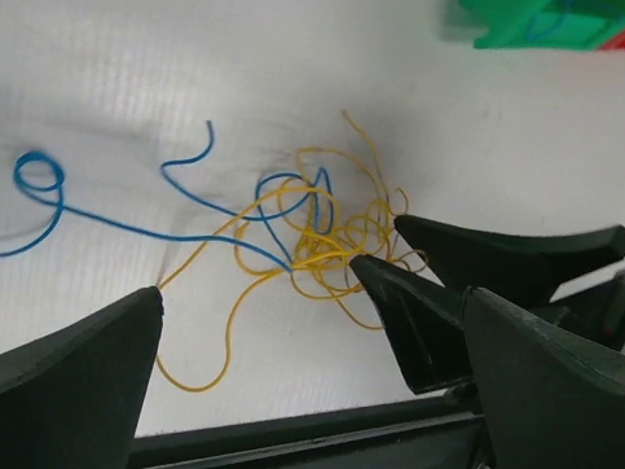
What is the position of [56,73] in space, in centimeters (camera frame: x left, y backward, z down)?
(10.1, -19.9, -6.3)

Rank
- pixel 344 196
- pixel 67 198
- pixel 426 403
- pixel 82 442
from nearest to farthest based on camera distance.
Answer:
pixel 82 442 < pixel 67 198 < pixel 344 196 < pixel 426 403

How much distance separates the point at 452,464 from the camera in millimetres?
489

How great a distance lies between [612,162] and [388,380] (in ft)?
1.018

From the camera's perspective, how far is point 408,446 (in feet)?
1.433

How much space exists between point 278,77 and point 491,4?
0.133m

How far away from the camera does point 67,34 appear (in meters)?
0.197

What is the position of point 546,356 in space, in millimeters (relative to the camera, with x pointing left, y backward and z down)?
(-44, -94, 23)

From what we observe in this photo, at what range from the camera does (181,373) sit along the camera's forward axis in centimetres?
28.1

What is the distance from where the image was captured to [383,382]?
39.0 centimetres

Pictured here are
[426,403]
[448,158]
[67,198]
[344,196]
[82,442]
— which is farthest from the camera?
[426,403]

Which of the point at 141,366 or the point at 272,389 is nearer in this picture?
the point at 141,366

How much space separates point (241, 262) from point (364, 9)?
0.494 feet

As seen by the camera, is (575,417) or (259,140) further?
(259,140)

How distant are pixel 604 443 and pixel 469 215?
319 millimetres

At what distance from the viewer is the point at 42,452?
84 millimetres

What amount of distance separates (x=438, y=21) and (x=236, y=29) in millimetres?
134

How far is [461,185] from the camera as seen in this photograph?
0.365 metres

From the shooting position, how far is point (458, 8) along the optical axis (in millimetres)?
309

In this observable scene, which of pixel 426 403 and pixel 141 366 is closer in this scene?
pixel 141 366

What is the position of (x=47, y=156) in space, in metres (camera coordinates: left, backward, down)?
(0.108, -0.207, -0.032)

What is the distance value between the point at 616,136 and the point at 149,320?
19.21 inches

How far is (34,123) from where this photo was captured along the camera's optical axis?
201 millimetres
